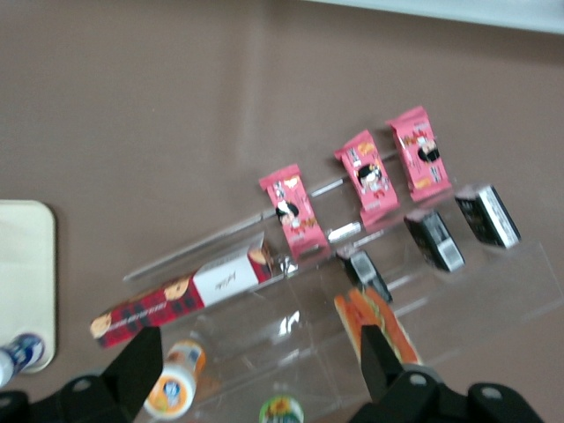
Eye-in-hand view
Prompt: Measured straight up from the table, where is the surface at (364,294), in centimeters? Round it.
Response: 17

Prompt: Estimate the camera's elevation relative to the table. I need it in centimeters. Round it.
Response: 54

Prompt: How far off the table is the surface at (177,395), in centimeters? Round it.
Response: 17

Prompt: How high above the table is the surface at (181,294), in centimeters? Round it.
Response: 11

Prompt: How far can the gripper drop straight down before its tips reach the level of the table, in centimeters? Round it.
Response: 38

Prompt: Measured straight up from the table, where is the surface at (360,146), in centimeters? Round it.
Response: 6

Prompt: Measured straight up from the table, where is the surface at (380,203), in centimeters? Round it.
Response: 7

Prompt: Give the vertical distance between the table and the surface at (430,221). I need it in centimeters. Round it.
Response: 15

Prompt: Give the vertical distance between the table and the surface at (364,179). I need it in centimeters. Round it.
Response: 7

